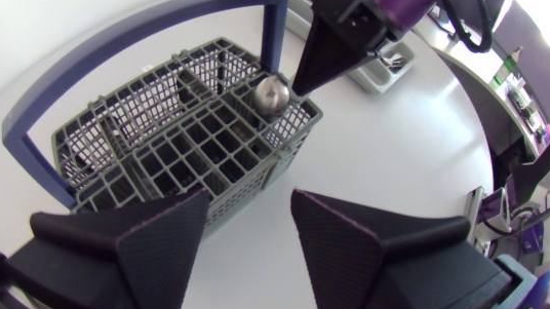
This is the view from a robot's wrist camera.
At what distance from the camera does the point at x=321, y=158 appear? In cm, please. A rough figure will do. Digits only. 33
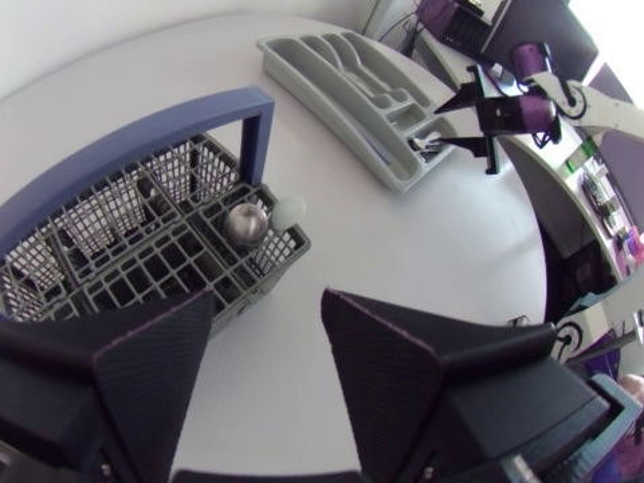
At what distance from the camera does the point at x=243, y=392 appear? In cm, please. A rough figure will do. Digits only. 27
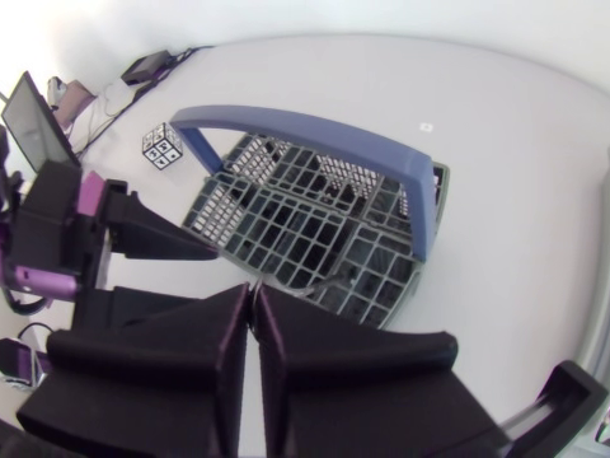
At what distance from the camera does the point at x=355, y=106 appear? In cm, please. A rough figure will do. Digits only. 44
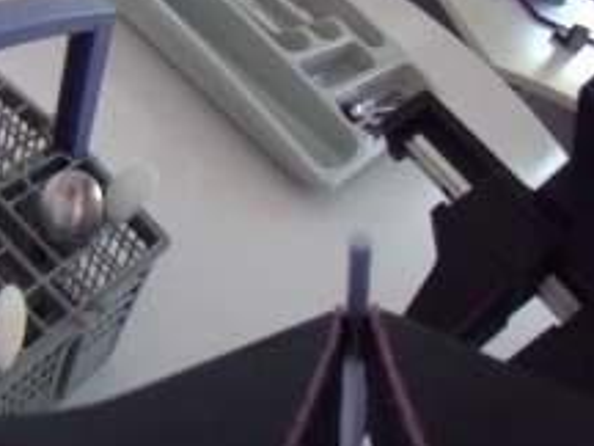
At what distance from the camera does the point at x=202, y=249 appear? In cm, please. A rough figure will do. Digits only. 45
